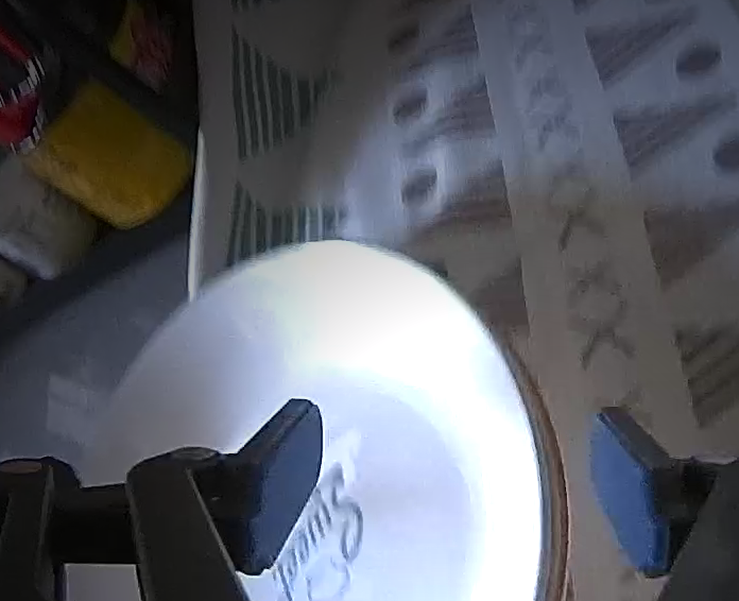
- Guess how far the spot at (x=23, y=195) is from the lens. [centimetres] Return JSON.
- {"value_cm": 42.3}
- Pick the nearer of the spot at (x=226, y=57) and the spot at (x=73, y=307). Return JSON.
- {"value": "spot at (x=226, y=57)"}
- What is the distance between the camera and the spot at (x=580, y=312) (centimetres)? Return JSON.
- {"value_cm": 25.5}
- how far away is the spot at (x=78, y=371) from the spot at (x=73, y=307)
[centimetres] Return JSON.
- {"value_cm": 4.7}
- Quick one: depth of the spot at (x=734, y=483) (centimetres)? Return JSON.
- {"value_cm": 8.5}
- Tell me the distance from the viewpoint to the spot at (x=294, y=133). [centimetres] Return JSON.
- {"value_cm": 38.6}
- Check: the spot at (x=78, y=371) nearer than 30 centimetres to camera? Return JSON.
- {"value": false}
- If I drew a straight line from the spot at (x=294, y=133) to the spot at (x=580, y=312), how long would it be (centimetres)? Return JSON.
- {"value_cm": 19.0}
